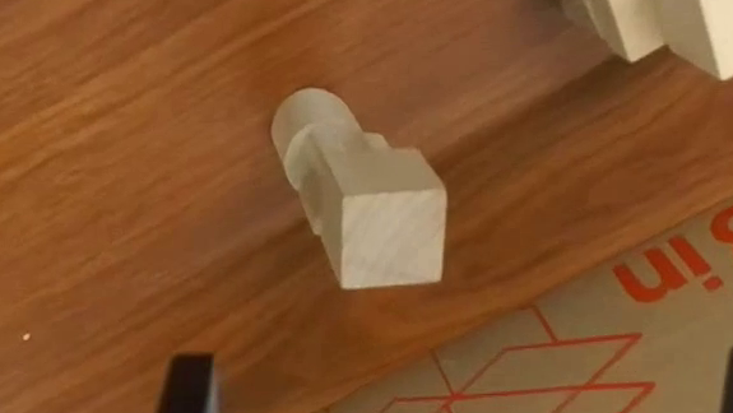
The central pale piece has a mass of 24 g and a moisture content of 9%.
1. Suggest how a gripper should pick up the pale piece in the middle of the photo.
Grip its opposite flat sides gently
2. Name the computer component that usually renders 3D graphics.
The GPU
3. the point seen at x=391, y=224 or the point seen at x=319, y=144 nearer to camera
the point seen at x=391, y=224
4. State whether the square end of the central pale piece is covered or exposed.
The square end is exposed.
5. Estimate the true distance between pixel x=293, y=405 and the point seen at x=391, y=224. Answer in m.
0.160 meters
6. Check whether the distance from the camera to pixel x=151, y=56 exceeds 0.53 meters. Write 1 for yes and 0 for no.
0
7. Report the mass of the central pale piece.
The central pale piece has a mass of 24 g.
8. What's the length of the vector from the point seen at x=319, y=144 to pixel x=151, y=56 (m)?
0.066 meters
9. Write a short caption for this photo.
Pale wooden piece on a brown wood-grain surface
